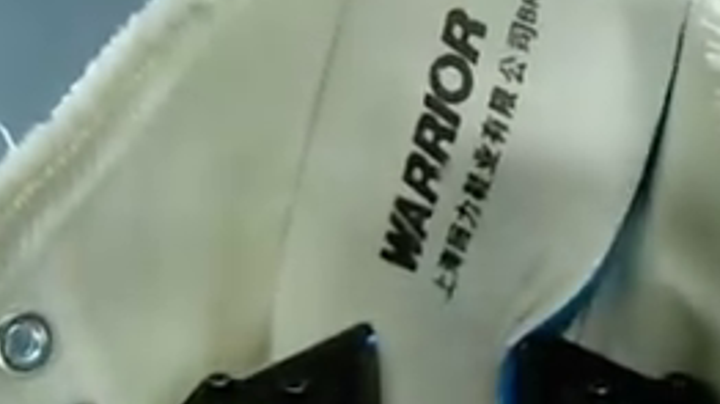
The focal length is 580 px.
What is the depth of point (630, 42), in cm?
8.8
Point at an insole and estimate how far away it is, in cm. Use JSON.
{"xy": [504, 53], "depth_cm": 9.5}
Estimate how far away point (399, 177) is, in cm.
10.1
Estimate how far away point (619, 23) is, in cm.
8.8
